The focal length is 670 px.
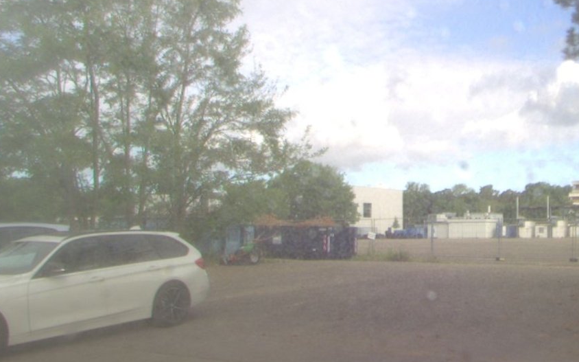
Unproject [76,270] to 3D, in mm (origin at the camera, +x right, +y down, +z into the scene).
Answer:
(-2714, 1139, 9337)

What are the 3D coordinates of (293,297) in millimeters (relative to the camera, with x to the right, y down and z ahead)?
(92, 2189, 13195)

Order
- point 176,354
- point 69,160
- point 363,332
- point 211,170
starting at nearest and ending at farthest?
point 176,354, point 363,332, point 69,160, point 211,170

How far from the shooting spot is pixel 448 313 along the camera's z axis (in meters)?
10.3

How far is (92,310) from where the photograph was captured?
9458 millimetres

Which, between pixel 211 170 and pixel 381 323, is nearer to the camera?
pixel 381 323

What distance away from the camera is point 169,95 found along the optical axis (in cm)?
2228

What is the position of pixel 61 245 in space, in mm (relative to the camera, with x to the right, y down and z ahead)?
(-2932, 838, 9483)

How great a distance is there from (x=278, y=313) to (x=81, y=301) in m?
3.12

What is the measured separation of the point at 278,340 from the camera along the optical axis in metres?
8.81

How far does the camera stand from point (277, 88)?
25605mm

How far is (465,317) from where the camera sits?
9.91 m

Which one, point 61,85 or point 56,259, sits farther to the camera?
point 61,85

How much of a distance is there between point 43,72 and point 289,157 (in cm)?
721

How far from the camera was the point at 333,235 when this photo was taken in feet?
105

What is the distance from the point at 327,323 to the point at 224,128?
15.8 meters

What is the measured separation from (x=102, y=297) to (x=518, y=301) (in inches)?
265

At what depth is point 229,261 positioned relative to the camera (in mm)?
24512

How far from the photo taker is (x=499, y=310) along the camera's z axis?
10398 mm

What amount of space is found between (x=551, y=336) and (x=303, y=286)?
299 inches

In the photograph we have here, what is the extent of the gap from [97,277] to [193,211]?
14393 mm

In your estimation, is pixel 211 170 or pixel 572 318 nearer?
pixel 572 318

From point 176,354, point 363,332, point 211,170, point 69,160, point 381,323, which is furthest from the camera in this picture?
point 211,170
